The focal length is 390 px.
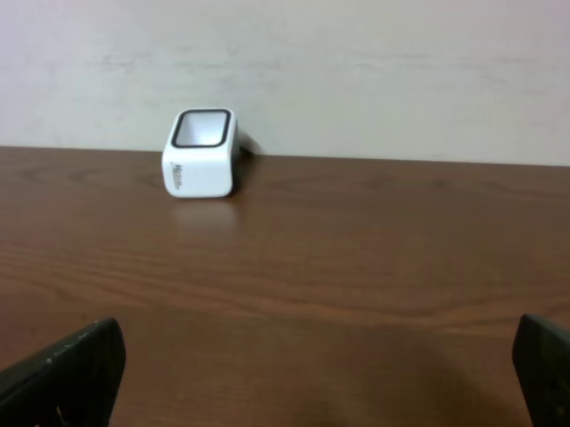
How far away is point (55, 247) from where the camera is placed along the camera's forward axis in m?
0.44

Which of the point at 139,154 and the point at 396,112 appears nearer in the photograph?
the point at 396,112

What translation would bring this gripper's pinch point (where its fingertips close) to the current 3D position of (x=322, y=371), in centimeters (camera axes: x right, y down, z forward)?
(2.1, 8.2, 18.6)

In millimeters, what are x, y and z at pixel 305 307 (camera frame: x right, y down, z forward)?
(19, 83, 337)

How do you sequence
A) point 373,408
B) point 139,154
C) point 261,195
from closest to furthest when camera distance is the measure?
point 373,408 < point 261,195 < point 139,154

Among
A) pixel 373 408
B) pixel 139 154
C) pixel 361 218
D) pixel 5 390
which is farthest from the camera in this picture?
pixel 139 154

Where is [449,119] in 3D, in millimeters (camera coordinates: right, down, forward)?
(242, -139, 547)

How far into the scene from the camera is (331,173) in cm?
56.3

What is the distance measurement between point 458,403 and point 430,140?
1.352 ft

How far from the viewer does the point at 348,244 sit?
412mm

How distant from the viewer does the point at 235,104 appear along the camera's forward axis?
0.60 metres

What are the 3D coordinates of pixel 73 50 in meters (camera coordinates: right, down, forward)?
(-0.324, -0.251, 0.613)

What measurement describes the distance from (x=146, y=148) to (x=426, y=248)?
0.50m

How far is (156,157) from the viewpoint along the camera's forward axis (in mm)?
645

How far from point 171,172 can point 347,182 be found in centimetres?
23.4

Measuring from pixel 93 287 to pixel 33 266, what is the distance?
3.36 inches

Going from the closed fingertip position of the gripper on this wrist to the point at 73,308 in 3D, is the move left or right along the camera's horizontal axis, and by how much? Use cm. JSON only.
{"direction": "left", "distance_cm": 19.4}

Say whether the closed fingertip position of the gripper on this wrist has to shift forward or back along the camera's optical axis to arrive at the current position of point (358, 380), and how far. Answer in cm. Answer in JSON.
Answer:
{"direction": "forward", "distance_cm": 17.8}

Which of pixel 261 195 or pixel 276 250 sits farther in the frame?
pixel 261 195

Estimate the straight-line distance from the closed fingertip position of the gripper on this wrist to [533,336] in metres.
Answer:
0.05

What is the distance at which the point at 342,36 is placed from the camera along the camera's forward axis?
0.52 meters

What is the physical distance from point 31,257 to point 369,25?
49.1 centimetres

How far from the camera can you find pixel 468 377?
0.27 meters

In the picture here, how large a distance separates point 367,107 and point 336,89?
53mm

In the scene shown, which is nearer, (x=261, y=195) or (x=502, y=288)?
(x=502, y=288)

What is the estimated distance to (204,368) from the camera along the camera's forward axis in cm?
29.2

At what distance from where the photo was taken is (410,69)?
0.52m
